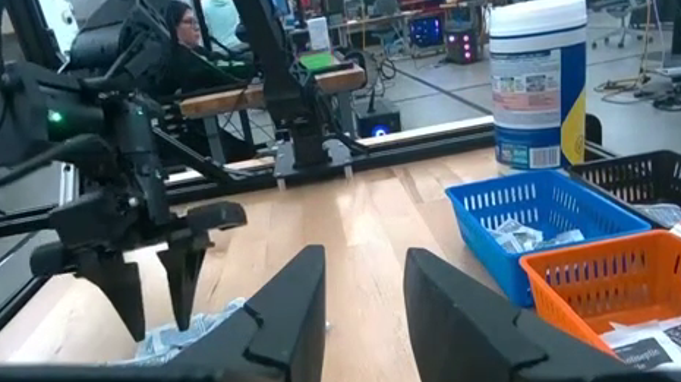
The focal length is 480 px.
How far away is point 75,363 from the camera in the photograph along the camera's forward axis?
0.40 metres

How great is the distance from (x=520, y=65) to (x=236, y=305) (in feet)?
1.35

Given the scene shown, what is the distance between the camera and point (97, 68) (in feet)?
1.33

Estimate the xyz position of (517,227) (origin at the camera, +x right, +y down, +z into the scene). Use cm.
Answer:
(18.4, 3.8, 50.0)

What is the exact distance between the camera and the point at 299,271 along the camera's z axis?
0.290 ft

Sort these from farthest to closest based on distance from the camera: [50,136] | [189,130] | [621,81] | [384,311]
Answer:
[621,81], [189,130], [384,311], [50,136]

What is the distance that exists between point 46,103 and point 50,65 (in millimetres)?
346

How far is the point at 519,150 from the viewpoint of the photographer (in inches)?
23.08

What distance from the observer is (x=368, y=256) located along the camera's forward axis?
20.46 inches

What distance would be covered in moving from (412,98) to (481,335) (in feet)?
12.15

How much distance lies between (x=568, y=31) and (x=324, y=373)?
1.468 ft

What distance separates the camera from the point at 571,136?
1.880 feet

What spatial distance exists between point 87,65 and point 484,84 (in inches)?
147.79

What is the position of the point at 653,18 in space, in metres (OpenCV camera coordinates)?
(2.319, -1.279, 3.601)

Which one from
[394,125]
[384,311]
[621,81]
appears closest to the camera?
[384,311]

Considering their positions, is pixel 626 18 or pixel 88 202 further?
pixel 626 18

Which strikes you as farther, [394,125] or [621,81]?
[621,81]

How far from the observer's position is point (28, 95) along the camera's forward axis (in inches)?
12.85

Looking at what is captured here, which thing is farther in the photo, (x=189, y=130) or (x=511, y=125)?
(x=189, y=130)

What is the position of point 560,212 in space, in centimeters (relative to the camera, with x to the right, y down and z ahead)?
(22.5, 2.3, 49.4)

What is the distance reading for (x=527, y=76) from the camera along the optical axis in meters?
0.55

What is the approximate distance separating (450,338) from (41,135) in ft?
1.14

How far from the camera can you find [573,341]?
0.214 feet
